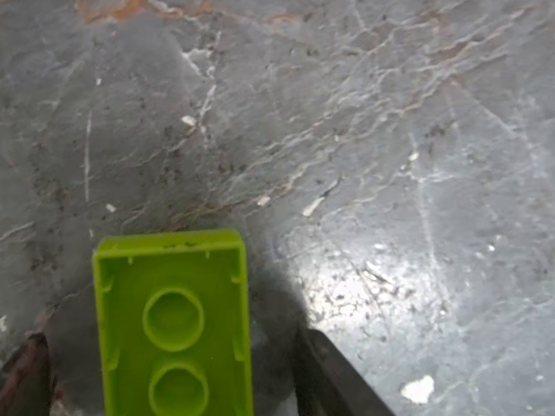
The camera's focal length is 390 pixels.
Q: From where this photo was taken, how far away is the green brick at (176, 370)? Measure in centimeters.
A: ~9.1 cm
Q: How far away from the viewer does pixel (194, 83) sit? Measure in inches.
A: ~3.4 in
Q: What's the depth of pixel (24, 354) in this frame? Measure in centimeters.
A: ~8.1 cm
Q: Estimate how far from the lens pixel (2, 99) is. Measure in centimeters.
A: ~7.6 cm
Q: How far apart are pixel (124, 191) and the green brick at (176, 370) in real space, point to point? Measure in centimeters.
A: ~3.9 cm
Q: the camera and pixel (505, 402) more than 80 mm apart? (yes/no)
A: Yes
